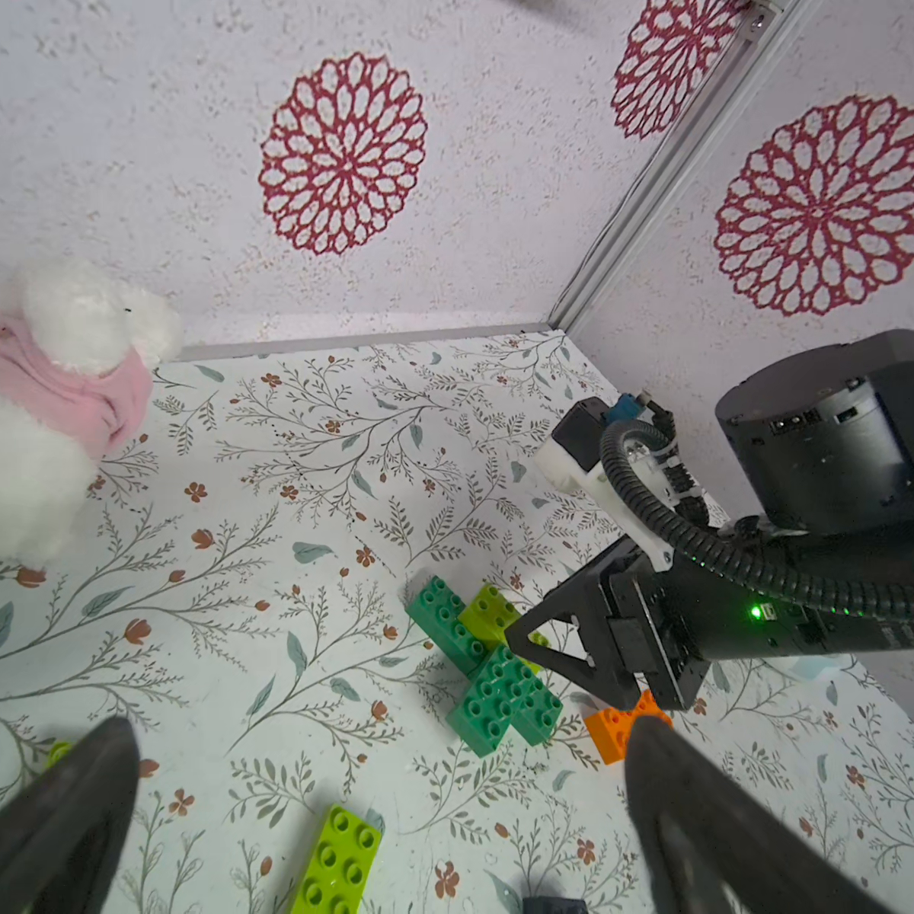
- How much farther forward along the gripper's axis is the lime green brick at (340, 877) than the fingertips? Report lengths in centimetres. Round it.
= 8
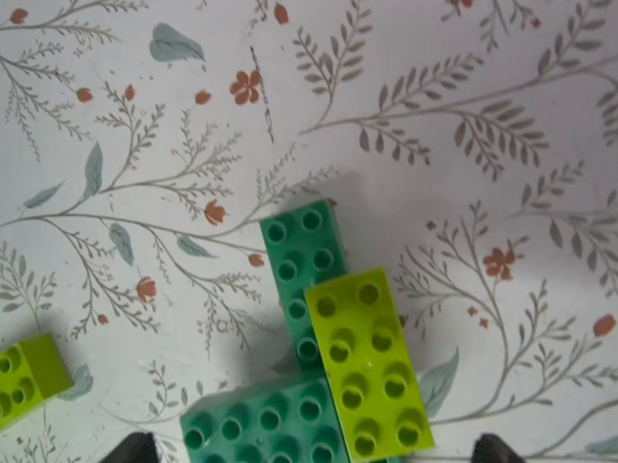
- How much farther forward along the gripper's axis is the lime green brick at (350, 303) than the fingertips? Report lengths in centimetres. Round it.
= 5
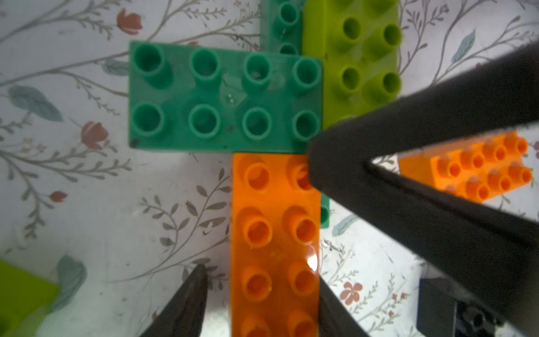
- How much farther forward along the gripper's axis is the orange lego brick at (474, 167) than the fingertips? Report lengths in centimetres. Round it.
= 3
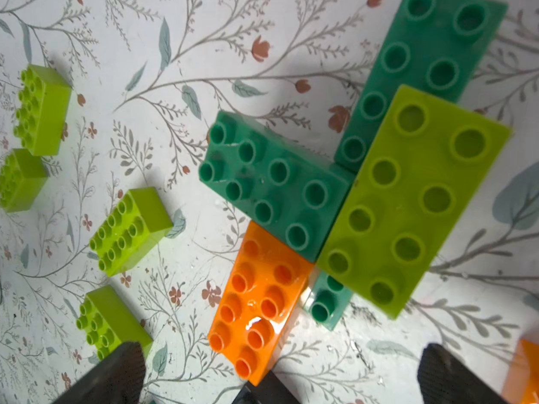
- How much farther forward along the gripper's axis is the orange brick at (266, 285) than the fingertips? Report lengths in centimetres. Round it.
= 4
